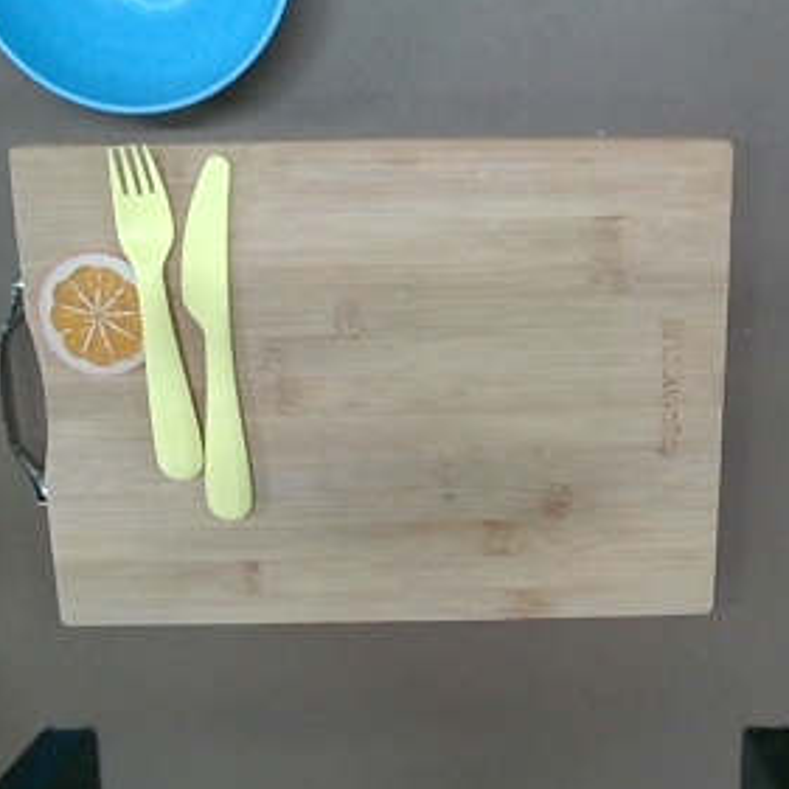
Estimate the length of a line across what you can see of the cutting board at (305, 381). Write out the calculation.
Actual size: about 32.1 cm
Endpoints: (44, 385), (723, 376)
Apparent size = sqrt((723 - 44)^2 + (385 - 376)^2) = 679 px
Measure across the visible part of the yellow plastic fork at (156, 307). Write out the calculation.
Actual size: about 15.6 cm
Endpoints: (134, 147), (181, 478)
Apparent size = sqrt((181 - 134)^2 + (478 - 147)^2) = 334 px
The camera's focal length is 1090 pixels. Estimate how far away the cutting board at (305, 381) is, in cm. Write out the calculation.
Distance from the camera = focal length * actual size / apparent size = 1090 * 32.1 / 679 = 51.5 cm
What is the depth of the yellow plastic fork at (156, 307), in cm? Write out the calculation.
Distance from the camera = focal length * actual size / apparent size = 1090 * 15.6 / 334 = 50.9 cm
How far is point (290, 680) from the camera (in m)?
0.563
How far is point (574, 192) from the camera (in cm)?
49.9
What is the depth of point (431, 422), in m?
0.522
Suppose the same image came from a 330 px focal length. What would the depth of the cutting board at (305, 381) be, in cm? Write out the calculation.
Distance from the camera = focal length * actual size / apparent size = 330 * 32.1 / 679 = 15.6 cm
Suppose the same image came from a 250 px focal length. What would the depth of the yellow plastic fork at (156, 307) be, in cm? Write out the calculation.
Distance from the camera = focal length * actual size / apparent size = 250 * 15.6 / 334 = 11.7 cm
